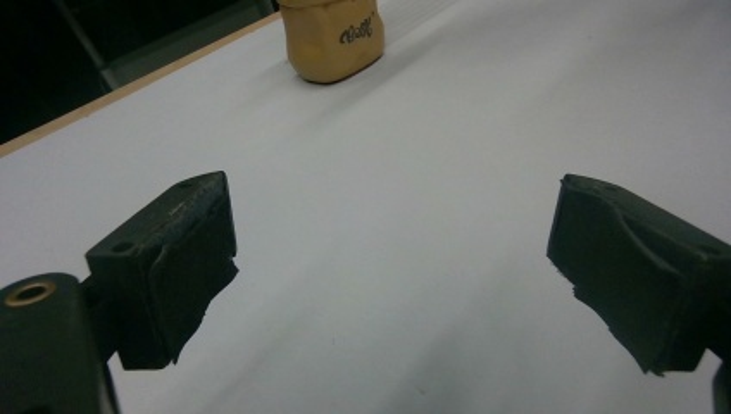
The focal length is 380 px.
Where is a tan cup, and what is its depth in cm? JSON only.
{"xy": [333, 28], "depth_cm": 27.9}
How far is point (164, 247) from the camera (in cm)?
7.3
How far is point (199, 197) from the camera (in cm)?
8.7
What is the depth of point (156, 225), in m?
0.08
